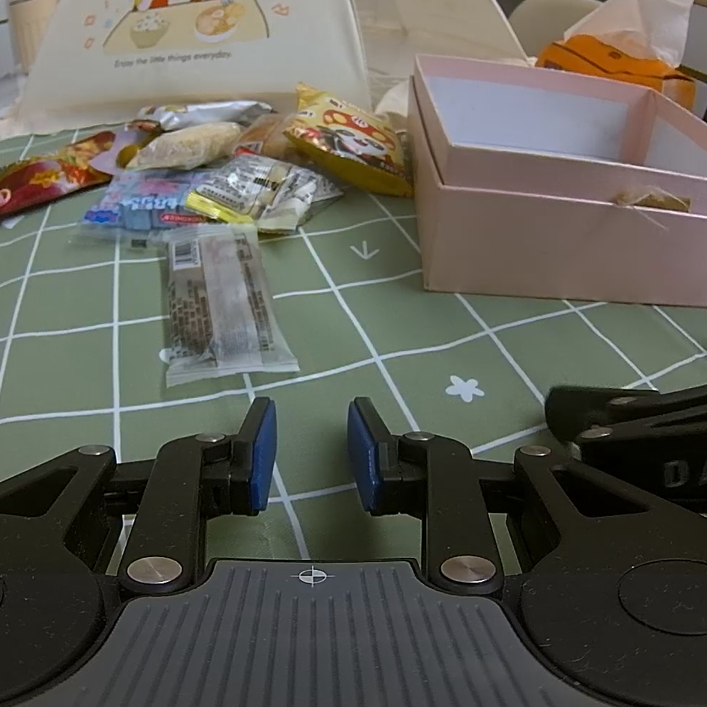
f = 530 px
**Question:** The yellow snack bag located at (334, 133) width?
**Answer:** 7.2cm.

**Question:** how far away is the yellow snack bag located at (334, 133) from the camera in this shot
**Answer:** 30.1cm.

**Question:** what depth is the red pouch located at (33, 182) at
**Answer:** 32.1cm.

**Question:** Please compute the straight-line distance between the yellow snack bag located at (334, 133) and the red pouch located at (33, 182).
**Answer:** 20.3cm.

